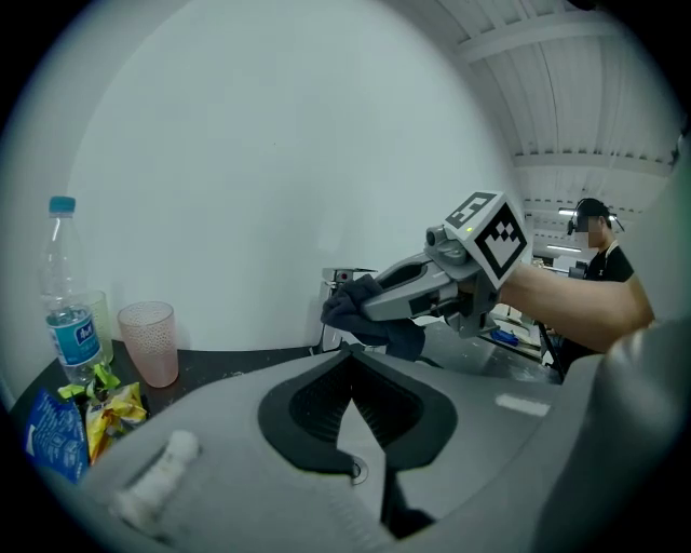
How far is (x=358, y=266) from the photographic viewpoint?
36.4 centimetres

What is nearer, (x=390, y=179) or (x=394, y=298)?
(x=394, y=298)

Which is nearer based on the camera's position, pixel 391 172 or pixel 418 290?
pixel 418 290

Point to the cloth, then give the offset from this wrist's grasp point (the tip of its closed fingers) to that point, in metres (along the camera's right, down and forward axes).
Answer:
(351, 307), offset (-0.002, -0.018, 0.064)

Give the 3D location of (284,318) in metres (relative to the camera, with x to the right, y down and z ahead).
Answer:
(-0.116, 0.082, 0.292)

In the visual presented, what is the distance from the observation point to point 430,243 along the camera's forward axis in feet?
0.612

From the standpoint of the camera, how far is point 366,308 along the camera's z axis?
0.171 m

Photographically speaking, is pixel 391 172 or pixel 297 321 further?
pixel 391 172

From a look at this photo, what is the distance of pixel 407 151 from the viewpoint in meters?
0.375

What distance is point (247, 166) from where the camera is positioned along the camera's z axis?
21.3cm

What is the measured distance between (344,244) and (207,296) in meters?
0.270

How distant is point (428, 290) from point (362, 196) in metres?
0.269

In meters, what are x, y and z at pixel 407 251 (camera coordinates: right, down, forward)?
(0.170, -0.065, 0.431)

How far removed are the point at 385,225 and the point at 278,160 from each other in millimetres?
270

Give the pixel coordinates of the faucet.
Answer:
[342, 280]

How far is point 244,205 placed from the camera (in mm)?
225

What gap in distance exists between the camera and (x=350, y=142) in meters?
0.294

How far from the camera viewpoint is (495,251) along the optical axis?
11.5 centimetres

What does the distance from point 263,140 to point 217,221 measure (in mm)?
158
